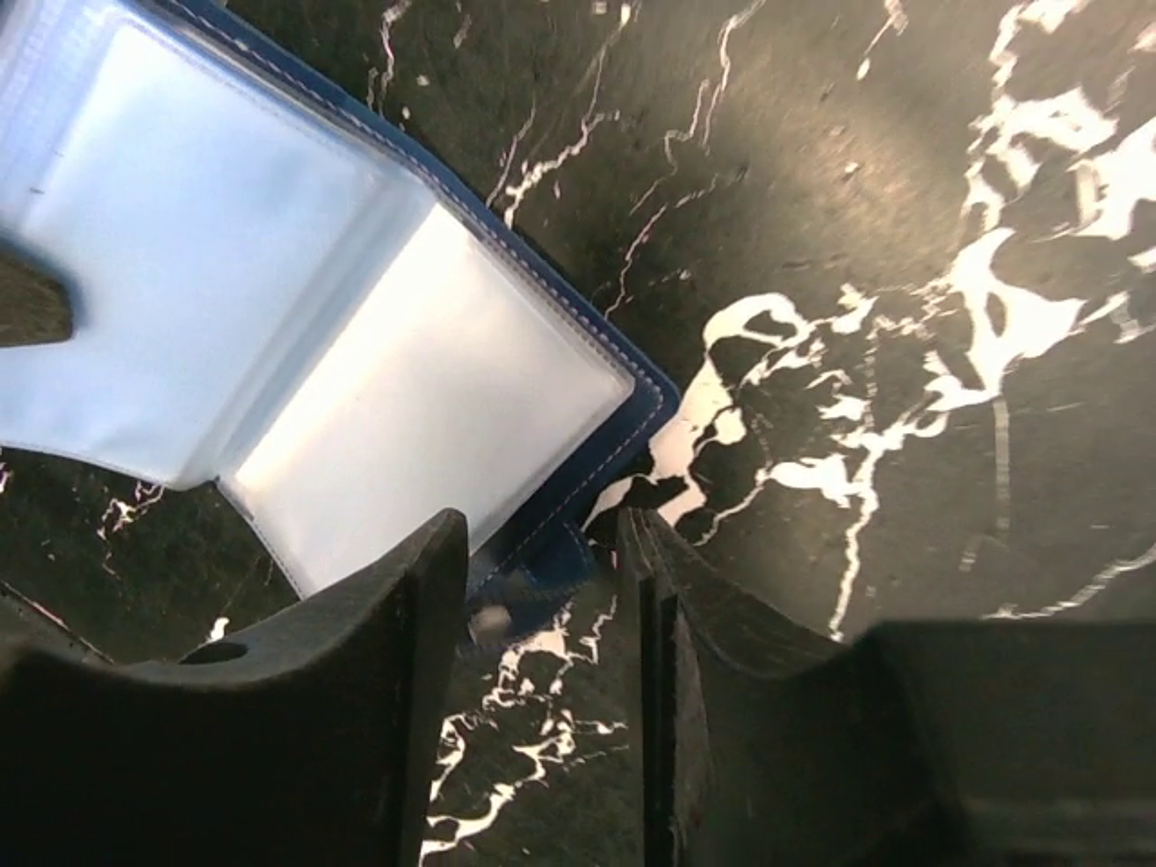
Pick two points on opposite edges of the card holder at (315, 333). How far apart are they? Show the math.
Physical size ≈ 10.1 cm
Opposite edges: (152, 479), (393, 128)
Apparent size = √((393 − 152)² + (479 − 128)²) = 426 px
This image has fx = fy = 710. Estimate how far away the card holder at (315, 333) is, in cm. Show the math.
Depth = focal length × physical size ÷ apparent size = 710 × 10.1 ÷ 426 = 16.8 cm
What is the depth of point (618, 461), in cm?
17.2
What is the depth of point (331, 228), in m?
0.15
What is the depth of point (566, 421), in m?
0.16
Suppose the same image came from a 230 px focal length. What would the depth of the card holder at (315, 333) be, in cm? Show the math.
Depth = focal length × physical size ÷ apparent size = 230 × 10.1 ÷ 426 = 5.5 cm
